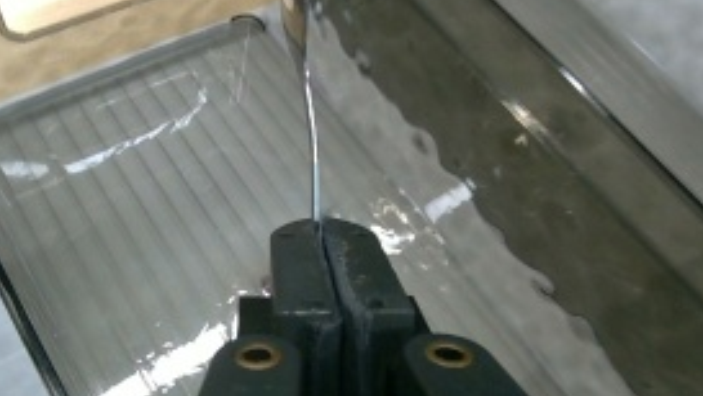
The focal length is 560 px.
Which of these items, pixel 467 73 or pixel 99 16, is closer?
pixel 467 73

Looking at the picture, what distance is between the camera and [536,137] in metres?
0.19

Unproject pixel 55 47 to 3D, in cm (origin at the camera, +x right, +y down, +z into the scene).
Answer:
(-12.1, -6.2, 21.6)

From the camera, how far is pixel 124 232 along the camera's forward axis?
206 mm

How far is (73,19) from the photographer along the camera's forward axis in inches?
8.37

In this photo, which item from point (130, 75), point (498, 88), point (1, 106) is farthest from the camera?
point (130, 75)

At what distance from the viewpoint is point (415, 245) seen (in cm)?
23.6

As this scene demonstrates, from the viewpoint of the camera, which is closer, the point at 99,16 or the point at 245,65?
the point at 99,16

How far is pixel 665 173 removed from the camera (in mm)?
180

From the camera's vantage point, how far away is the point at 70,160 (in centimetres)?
21.6

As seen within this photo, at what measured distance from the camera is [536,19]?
331 mm

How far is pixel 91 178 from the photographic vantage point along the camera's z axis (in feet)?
0.70

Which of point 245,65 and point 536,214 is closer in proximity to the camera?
point 536,214

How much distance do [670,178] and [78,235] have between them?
0.20 meters

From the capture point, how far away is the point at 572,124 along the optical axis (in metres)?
0.19

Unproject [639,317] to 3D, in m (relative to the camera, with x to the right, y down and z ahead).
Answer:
(0.091, 0.039, 0.191)

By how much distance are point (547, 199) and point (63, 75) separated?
20.1 centimetres

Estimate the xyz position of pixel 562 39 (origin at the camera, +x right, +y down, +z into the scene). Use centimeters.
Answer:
(11.3, -8.6, 32.7)

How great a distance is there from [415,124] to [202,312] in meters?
0.11

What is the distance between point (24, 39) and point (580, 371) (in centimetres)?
24.7

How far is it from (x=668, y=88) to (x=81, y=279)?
1.012 feet

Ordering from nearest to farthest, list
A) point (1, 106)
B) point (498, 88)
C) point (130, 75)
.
point (498, 88) < point (1, 106) < point (130, 75)

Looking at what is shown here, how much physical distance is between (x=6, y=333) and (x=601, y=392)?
8.44 inches
